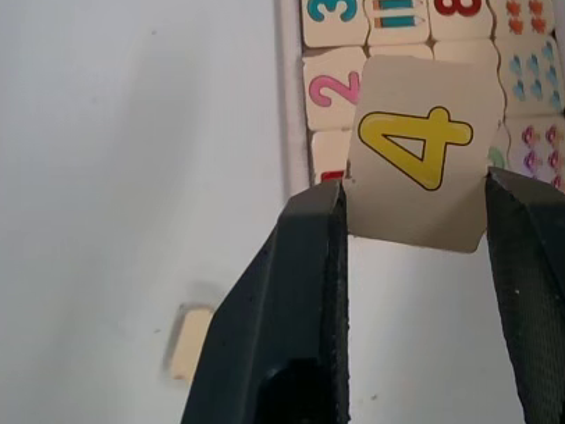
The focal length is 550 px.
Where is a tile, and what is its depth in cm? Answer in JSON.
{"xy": [333, 17], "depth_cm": 23.4}
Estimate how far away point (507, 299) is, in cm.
9.0
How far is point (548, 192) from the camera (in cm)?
8.5
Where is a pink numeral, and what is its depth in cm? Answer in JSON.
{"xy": [322, 82], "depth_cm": 22.9}
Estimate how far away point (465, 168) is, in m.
0.098
